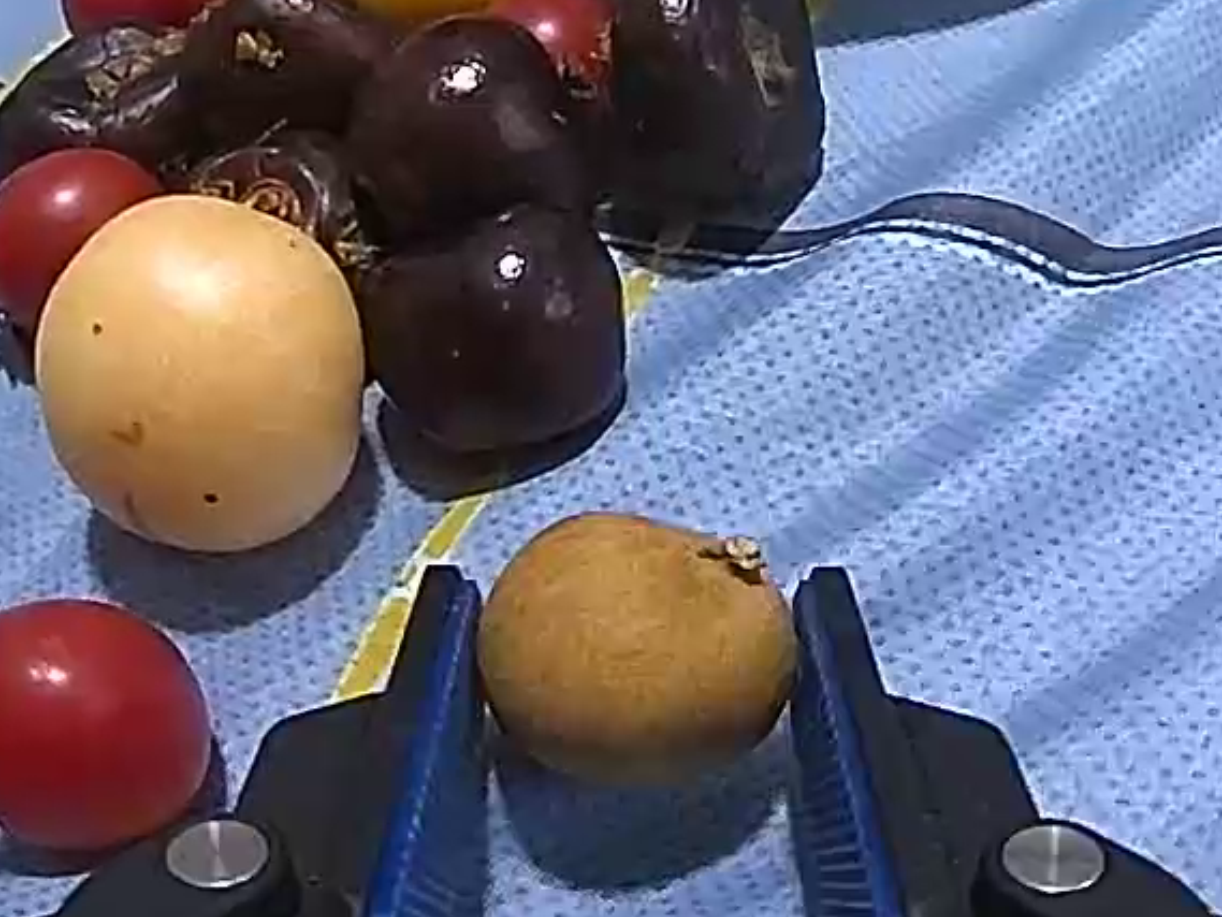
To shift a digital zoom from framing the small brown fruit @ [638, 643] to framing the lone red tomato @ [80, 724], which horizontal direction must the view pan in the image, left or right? left
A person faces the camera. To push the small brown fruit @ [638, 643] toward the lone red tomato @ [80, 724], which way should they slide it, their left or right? right
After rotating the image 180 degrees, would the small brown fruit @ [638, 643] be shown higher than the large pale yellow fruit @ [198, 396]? yes
